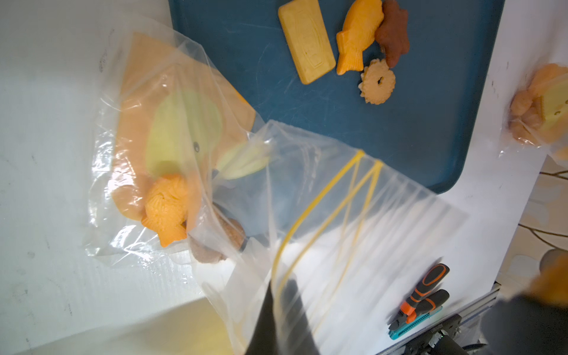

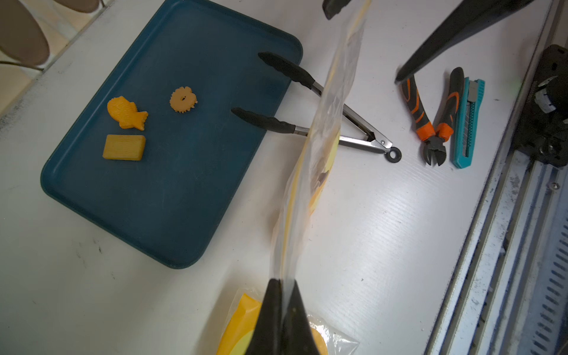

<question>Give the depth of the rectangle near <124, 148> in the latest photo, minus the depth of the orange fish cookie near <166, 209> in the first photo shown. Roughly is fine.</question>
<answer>138 mm</answer>
